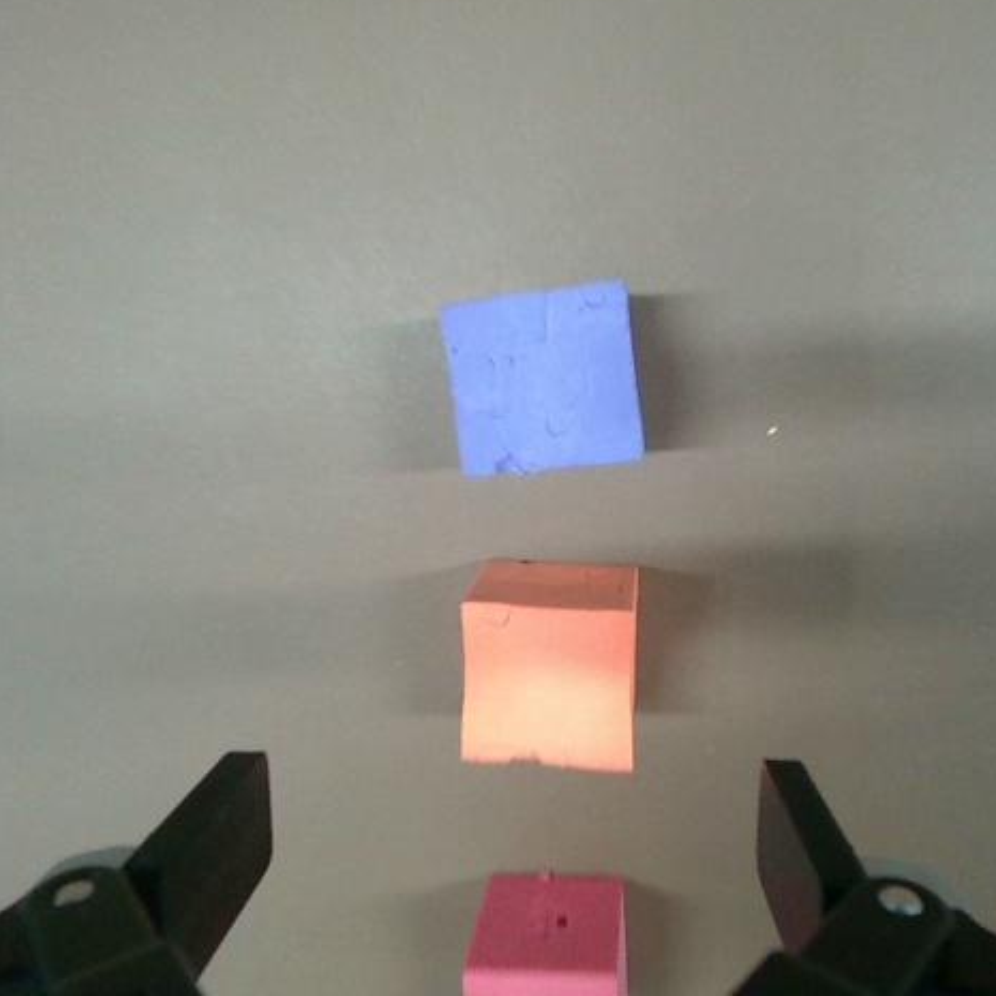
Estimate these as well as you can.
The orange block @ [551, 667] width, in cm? I'd say 6 cm.
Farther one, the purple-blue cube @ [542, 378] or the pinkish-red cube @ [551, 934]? The pinkish-red cube sits farther back.
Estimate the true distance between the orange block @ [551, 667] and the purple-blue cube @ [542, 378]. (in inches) Looks like 4 in.
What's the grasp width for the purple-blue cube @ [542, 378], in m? Somewhere near 0.06 m.
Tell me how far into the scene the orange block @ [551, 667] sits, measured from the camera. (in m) About 0.29 m.
